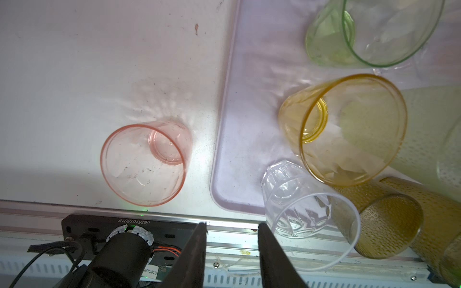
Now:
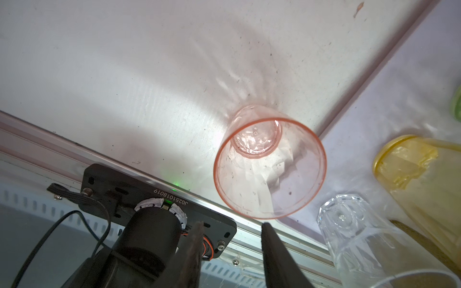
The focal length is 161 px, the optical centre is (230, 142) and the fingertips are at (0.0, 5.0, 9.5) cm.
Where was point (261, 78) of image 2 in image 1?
[156, 102]
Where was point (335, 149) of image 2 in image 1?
[241, 130]
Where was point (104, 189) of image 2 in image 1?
[79, 233]
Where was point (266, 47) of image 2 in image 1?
[148, 80]
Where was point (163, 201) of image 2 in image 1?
[127, 226]
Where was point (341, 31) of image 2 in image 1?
[193, 47]
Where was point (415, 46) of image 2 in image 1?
[250, 31]
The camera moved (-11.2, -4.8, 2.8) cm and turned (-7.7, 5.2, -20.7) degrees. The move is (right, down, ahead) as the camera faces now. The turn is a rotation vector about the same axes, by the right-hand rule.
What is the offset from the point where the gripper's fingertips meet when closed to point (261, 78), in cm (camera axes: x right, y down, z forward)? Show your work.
In image 1: (156, 102)
Lens distortion: small
Without the rotation = (156, 102) rotated by (7.7, -5.2, 20.7) degrees = (158, 47)
Shift in x = 158 − 261 = -103 px
Pixels from centre = 158 − 230 = -72 px
Depth = (focal length × move right − pixels from centre × move ahead) ÷ shift = (161 × (-11.2) − (-72) × 2.8) ÷ (-103) = (-1803.2 − (-201.6)) ÷ (-103) = -1601.6 ÷ (-103) = 15.5 cm
Right of the camera ≈ 2.9 cm
Down from the camera ≈ -5.7 cm
From the fingertips = (right, down, depth) − fingertips = (2.9, -5.7, 15.5) − (0.0, 5.0, 9.5) = (2.9, -10.7, 6.0) cm
Between the fingers? no
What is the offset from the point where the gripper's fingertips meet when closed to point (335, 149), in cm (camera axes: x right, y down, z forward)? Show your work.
In image 1: (241, 130)
Lens distortion: small
Without the rotation = (241, 130) rotated by (7.7, -5.2, 20.7) degrees = (234, 111)
Shift in x = 234 − 335 = -101 px
Pixels from centre = 234 − 230 = 4 px
Depth = (focal length × move right − pixels from centre × move ahead) ÷ shift = (161 × (-11.2) − 4 × 2.8) ÷ (-101) = (-1803.2 − 11.2) ÷ (-101) = -1814.4 ÷ (-101) = 18.0 cm
Right of the camera = (x − centre x) × depth ÷ focal length = (335 − 230) × 18.0 ÷ 161 = 11.7 cm
Down from the camera = (y − centre y) × depth ÷ focal length = (149 − 142) × 18.0 ÷ 161 = 0.8 cm
From the fingertips = (right, down, depth) − fingertips = (11.7, 0.8, 18.0) − (0.0, 5.0, 9.5) = (11.7, -4.2, 8.5) cm
Between the fingers? no
